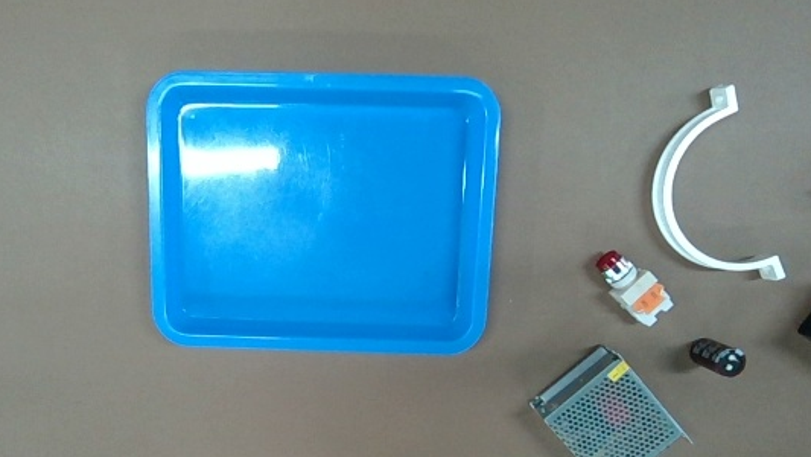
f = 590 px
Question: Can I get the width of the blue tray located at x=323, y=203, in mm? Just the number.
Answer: 333

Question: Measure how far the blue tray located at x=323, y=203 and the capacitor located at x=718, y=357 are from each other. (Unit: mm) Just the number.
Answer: 416

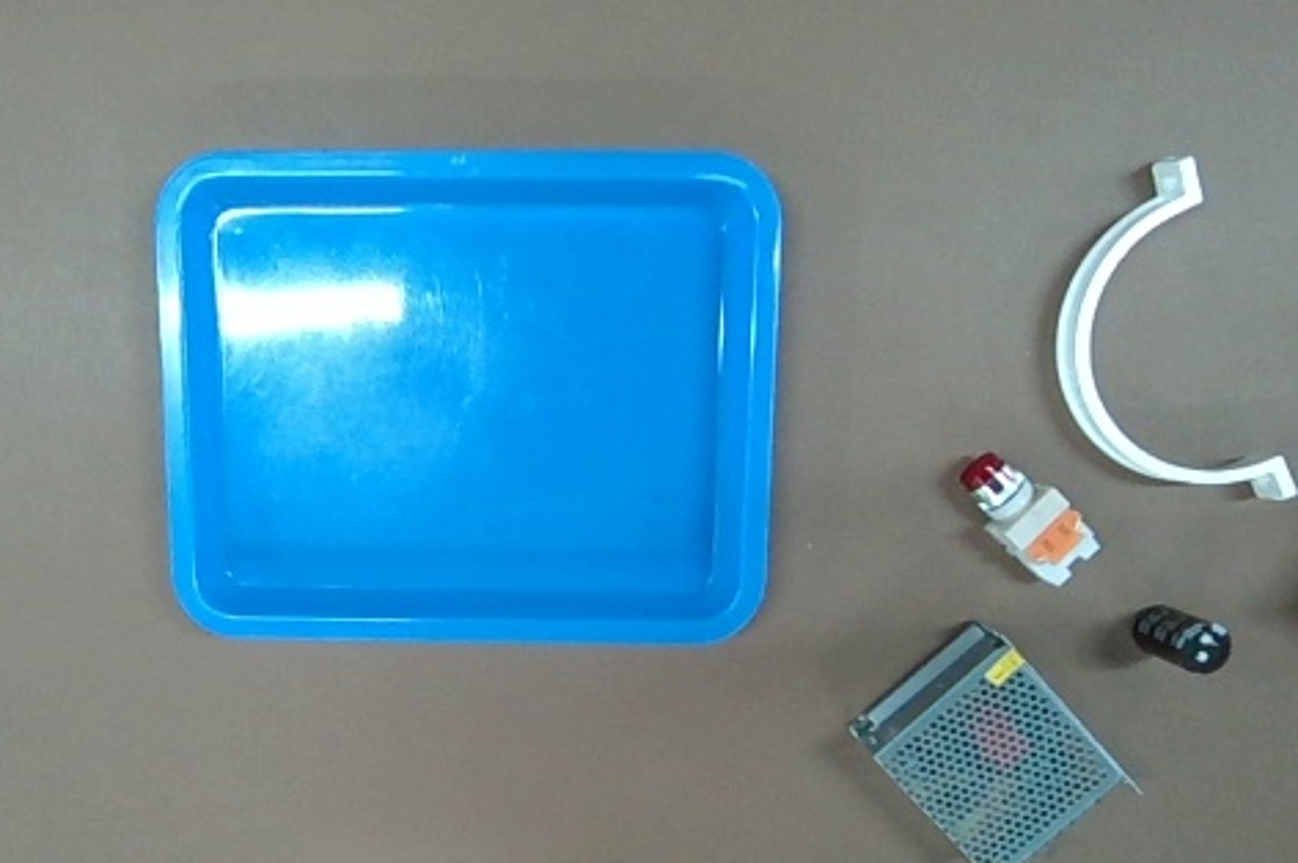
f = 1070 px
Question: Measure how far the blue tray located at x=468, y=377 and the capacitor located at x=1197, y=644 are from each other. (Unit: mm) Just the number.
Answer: 425

